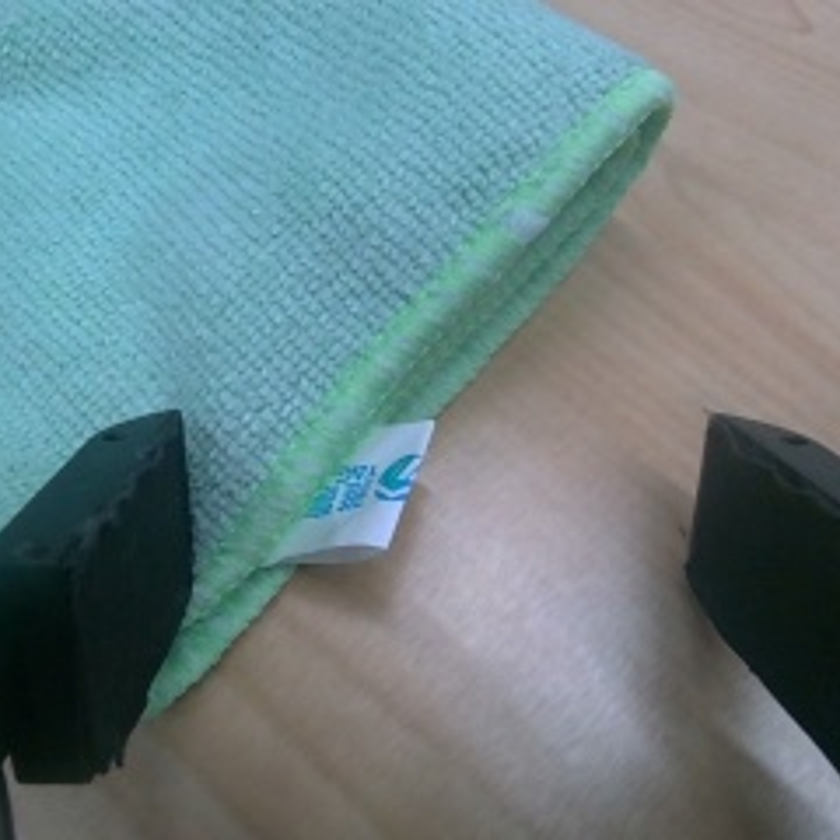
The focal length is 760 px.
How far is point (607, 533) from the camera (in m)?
0.108
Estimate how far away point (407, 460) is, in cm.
10.7
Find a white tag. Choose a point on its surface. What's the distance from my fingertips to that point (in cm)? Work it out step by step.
Where the fingertips would meet: pixel (436, 463), depth ≈ 11.2 cm
White tag: pixel (365, 495), depth ≈ 10.8 cm
Ahead = object depth − fingertip depth = 10.8 − 11.2 = -0.4 cm
Right of the fingertips ≈ -1.0 cm
Down from the fingertips ≈ 0.4 cm
Straight-line distance = √(ahead² + right² + down²) = √((-0.4)² + (-1.0)² + 0.4²) = 1.1 cm
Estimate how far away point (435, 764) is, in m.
0.096
